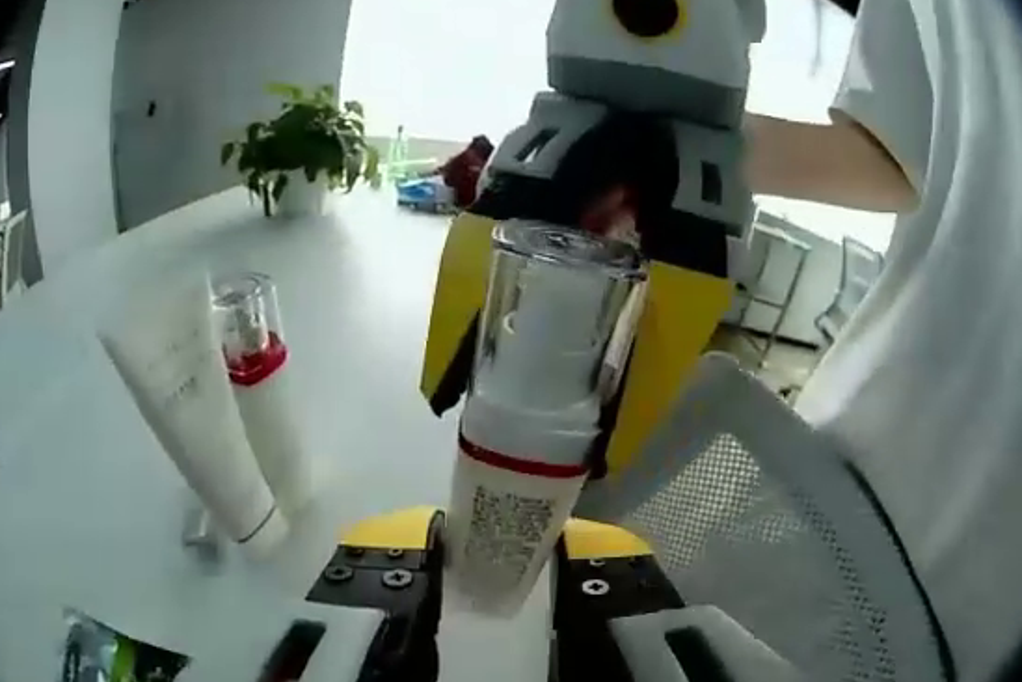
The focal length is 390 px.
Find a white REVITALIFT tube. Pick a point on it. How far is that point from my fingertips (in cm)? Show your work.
Where the fingertips would meet: pixel (486, 491), depth ≈ 12.4 cm
White REVITALIFT tube: pixel (563, 284), depth ≈ 6.2 cm
Forward = object depth − fingertip depth = 6.2 − 12.4 = -6.2 cm
Right of the fingertips ≈ 1.4 cm
Down from the fingertips ≈ -5.9 cm
Straight-line distance = √(forward² + right² + down²) = √((-6.2)² + 1.4² + (-5.9)²) = 8.7 cm
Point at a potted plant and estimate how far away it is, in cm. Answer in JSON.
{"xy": [306, 153], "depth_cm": 74.3}
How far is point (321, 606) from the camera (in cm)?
5.7
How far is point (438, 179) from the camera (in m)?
1.033
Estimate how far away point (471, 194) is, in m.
1.053
